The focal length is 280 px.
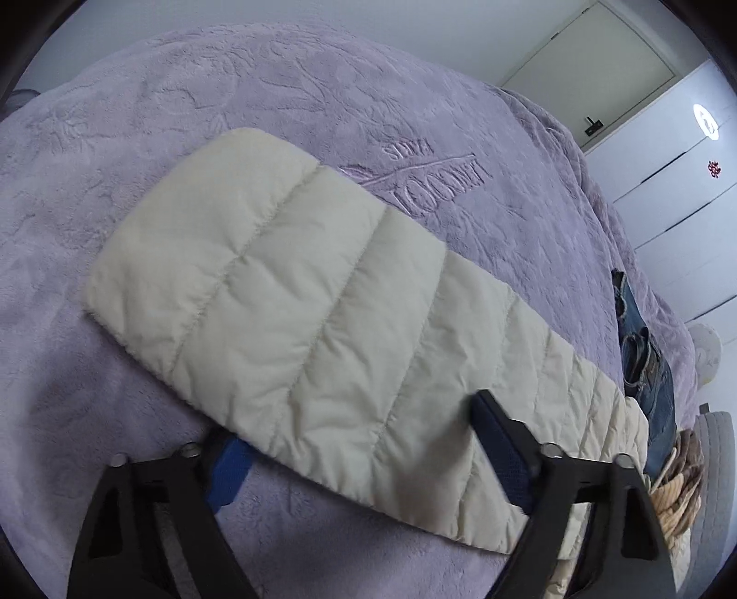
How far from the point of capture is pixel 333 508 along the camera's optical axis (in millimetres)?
76

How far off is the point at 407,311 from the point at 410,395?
0.094 feet

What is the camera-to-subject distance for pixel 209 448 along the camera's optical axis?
0.197 ft

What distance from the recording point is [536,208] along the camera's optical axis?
0.829 ft

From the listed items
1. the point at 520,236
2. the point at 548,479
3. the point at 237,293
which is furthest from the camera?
the point at 520,236

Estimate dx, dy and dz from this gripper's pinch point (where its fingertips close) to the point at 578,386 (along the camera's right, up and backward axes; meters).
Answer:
(0.131, -0.011, -0.007)

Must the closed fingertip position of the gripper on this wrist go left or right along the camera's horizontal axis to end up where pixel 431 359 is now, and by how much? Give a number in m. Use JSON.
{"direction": "right", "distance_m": 0.022}

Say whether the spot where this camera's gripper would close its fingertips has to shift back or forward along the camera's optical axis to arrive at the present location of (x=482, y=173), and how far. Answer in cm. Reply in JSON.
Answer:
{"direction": "forward", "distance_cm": 7.9}

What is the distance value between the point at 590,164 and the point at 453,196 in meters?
2.083

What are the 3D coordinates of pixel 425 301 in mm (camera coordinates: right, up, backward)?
(20, 4, -102)

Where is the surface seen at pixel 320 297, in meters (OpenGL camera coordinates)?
(-0.015, 0.005, -0.085)

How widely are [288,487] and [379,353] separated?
52 millimetres

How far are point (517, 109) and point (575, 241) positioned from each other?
1.483 feet

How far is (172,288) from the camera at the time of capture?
6.4 cm

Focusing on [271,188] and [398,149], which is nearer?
[271,188]

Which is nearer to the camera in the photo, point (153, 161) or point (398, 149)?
point (153, 161)

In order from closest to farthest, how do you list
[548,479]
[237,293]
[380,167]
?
[548,479] → [237,293] → [380,167]

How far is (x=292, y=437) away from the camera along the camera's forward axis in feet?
0.235

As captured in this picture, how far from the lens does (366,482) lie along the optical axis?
3.09 inches

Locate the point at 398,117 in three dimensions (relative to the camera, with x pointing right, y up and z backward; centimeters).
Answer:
(2.1, 14.5, -17.3)

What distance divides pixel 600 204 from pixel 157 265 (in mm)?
916

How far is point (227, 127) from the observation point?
102 mm

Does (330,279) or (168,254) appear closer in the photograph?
(168,254)

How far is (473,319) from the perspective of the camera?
107 mm

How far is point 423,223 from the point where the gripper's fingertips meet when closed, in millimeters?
87

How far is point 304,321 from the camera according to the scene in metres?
0.081

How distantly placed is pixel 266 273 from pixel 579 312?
0.893ft
